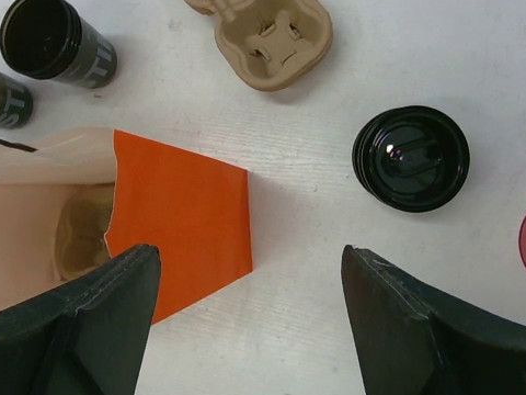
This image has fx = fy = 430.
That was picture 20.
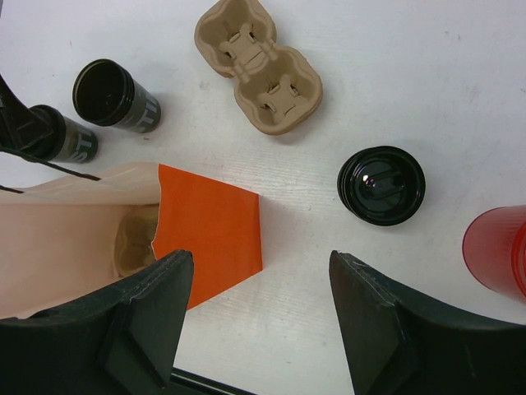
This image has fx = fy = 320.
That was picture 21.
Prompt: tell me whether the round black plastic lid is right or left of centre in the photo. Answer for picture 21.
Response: right

